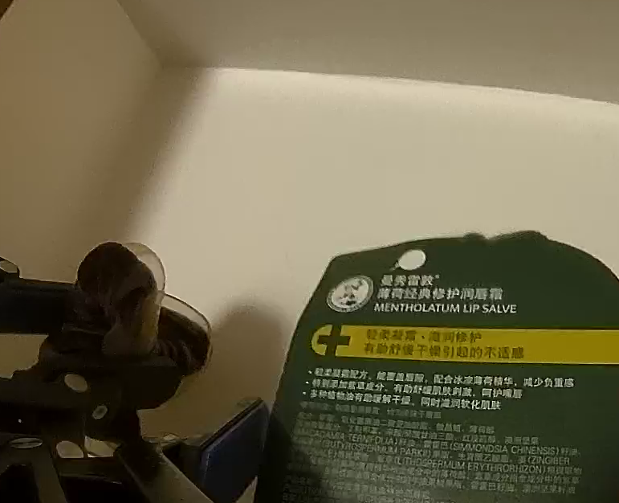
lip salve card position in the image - (461, 349)
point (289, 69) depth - 286 millimetres
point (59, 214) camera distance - 271 millimetres
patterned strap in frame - false
